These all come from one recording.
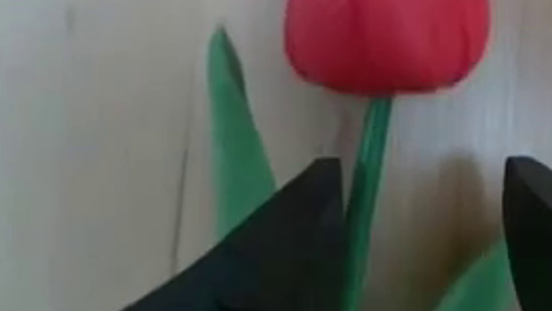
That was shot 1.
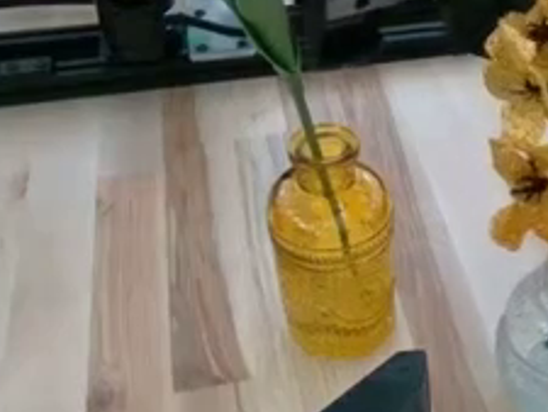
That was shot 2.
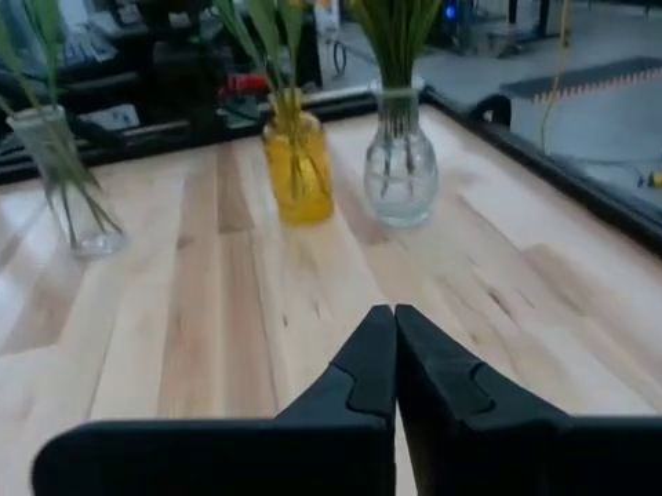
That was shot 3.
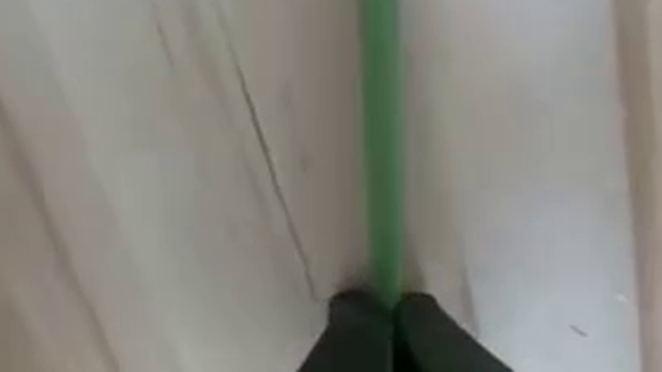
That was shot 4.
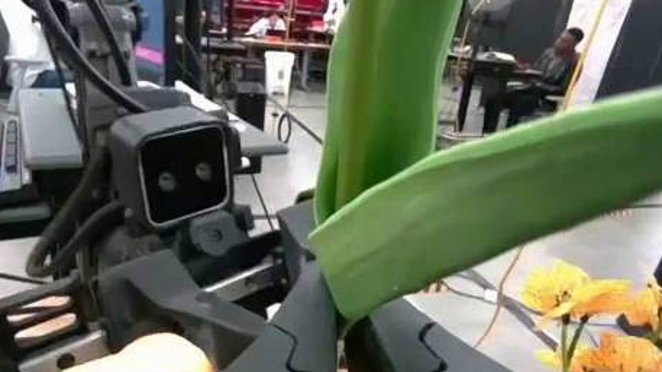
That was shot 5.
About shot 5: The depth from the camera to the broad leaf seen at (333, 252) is 82 millimeters.
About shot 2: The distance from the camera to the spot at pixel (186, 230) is 544 millimeters.
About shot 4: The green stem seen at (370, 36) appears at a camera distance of 95 millimeters.
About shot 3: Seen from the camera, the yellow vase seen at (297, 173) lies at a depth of 443 millimeters.
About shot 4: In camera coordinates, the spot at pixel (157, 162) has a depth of 99 millimeters.
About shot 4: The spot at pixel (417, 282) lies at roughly 109 millimeters from the camera.
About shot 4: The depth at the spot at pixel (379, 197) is 104 millimeters.
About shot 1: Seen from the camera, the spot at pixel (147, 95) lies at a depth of 130 millimeters.
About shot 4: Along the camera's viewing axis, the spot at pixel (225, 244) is 104 millimeters out.
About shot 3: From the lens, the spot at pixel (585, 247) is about 379 millimeters away.
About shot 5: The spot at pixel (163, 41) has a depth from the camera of 689 millimeters.
